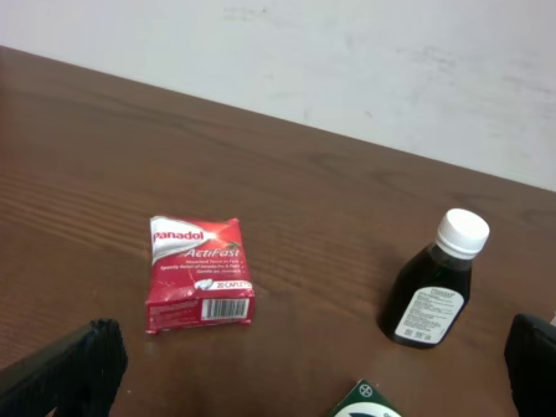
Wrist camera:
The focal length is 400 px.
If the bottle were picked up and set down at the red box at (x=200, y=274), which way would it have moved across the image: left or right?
Left
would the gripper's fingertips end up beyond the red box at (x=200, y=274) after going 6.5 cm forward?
Nope
